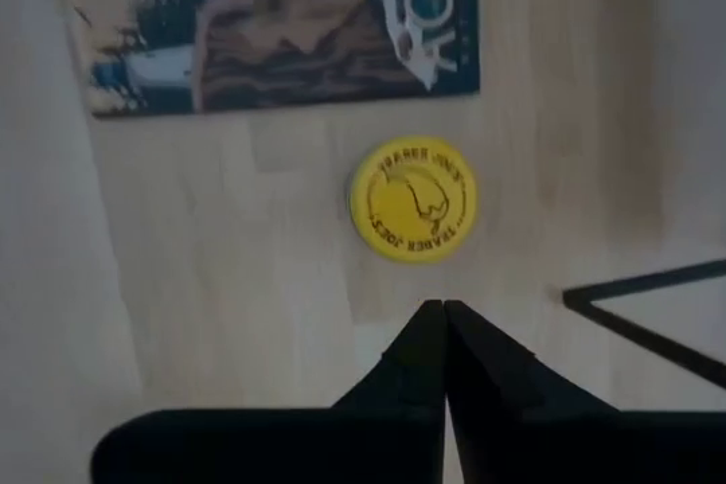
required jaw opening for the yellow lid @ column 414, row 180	7.6 centimeters.
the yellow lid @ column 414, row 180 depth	25.7 centimeters.
